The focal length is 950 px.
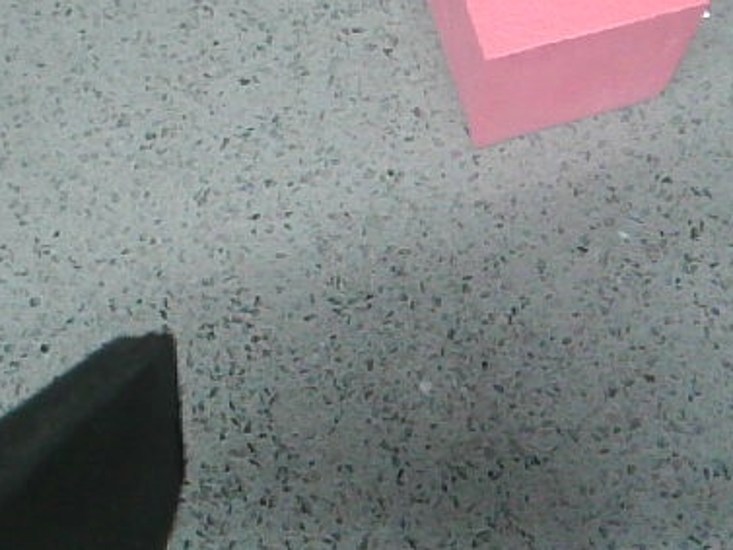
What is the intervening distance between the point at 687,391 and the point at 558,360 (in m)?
0.04

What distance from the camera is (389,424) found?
0.26 meters

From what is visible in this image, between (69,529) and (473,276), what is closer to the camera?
(69,529)

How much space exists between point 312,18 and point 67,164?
0.08 meters

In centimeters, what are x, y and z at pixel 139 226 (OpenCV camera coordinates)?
(-6.5, -1.4, 28.2)

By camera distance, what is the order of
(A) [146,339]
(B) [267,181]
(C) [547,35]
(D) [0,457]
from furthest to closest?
(B) [267,181] > (C) [547,35] > (A) [146,339] > (D) [0,457]

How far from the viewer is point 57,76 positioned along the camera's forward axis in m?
0.29

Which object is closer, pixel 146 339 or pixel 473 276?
pixel 146 339

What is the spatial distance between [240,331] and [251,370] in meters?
0.01

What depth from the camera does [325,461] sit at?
0.26 m

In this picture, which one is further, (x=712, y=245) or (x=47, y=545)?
(x=712, y=245)

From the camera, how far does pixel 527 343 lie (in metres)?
0.27

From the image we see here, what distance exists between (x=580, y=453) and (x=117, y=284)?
136 mm

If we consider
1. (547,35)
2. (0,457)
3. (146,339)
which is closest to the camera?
(0,457)

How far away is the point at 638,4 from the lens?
0.23 metres

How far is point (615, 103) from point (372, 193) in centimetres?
7.7

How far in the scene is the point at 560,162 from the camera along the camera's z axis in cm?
27.8

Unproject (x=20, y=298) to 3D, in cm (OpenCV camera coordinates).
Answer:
(-9.5, 0.6, 28.0)

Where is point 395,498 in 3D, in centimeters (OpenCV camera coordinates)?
(0.8, 5.8, 25.9)

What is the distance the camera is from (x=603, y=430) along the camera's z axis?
25.9cm

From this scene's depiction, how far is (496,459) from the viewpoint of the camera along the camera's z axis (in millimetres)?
259

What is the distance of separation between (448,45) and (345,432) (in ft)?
0.37

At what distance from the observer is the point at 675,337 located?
263 mm
